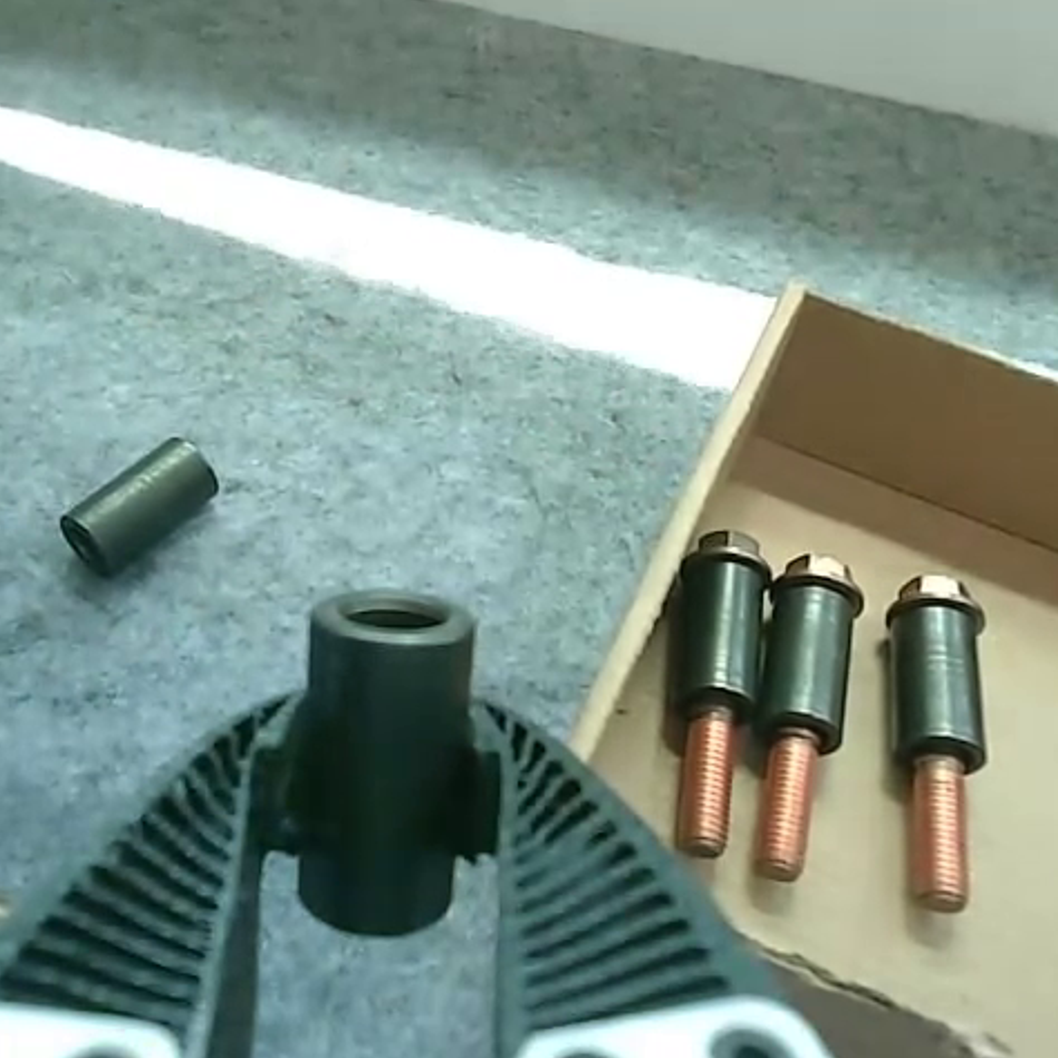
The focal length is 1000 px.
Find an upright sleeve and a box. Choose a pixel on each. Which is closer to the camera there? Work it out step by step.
Upright sleeve: pixel (391, 664), depth ≈ 10.8 cm
Box: pixel (949, 440), depth ≈ 25.4 cm
Depths: 10.8 < 25.4
Closer to the camera: upright sleeve
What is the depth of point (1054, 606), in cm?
25.2
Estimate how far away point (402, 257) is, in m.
0.317
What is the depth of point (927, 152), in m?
0.380
